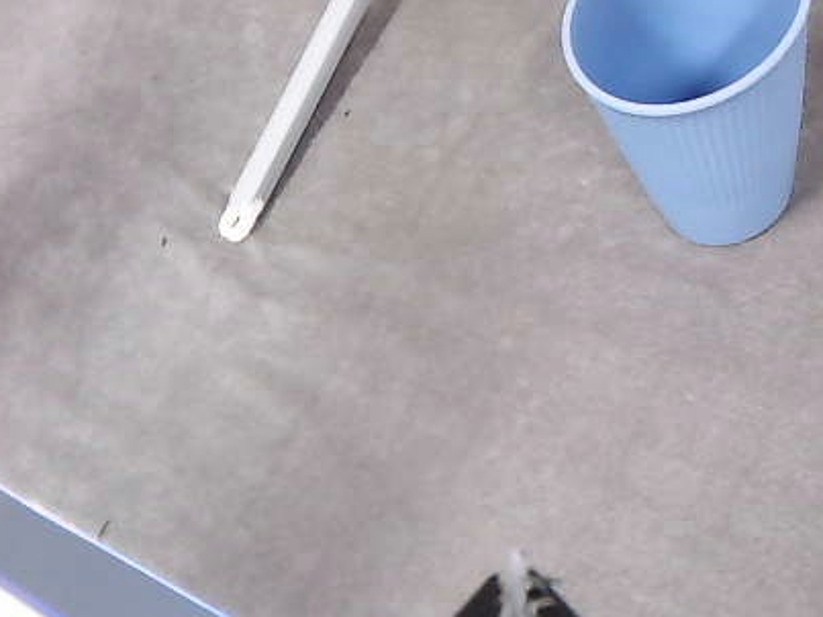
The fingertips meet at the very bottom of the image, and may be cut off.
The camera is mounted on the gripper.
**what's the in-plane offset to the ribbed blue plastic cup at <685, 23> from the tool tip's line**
right 6.6 cm, up 8.6 cm

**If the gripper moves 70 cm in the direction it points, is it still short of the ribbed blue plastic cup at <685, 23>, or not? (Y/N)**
N

